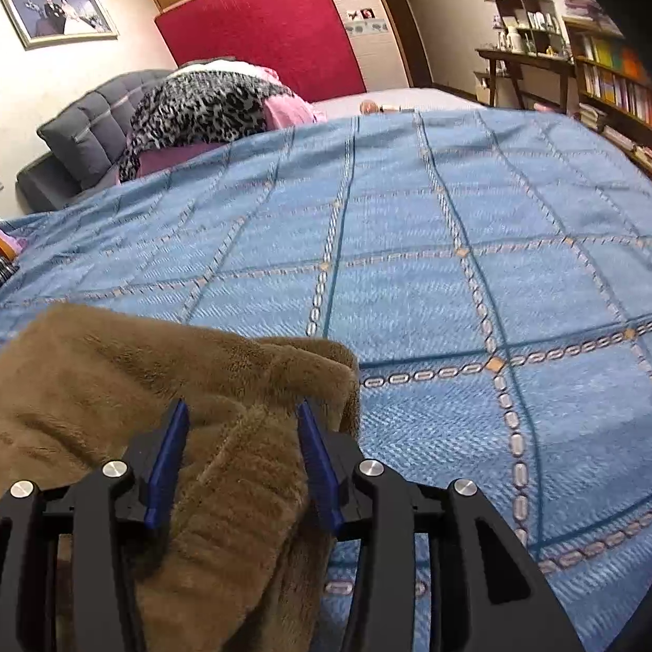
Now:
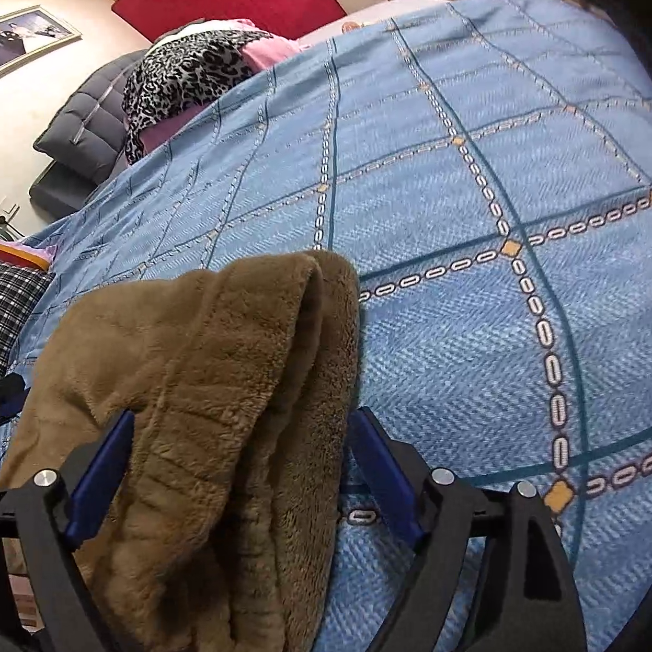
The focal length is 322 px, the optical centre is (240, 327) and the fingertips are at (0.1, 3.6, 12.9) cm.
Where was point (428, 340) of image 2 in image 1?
[415, 439]
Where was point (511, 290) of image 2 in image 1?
[491, 403]
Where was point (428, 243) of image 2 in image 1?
[421, 346]
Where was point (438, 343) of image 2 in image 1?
[425, 442]
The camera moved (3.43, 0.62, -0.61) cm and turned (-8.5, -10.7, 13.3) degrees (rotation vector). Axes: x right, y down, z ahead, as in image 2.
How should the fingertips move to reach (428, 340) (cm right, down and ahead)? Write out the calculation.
Match in image 1: (415, 439)
Lens distortion: too large to triangulate
Estimated depth ≈ 13.6 cm
Right of the camera ≈ 9.0 cm
Down from the camera ≈ 0.6 cm
Offset = (right, down, depth) - fingertips = (9.0, 0.6, 13.6) - (0.1, 3.6, 12.9) = (8.9, -3.0, 0.7) cm
Between the fingers? no
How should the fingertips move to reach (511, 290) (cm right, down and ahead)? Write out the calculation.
Match in image 1: (491, 403)
Lens distortion: too large to triangulate
Estimated depth ≈ 11.4 cm
Right of the camera ≈ 13.1 cm
Down from the camera ≈ -1.8 cm
Offset = (right, down, depth) - fingertips = (13.1, -1.8, 11.4) - (0.1, 3.6, 12.9) = (13.0, -5.4, -1.5) cm
Between the fingers? no
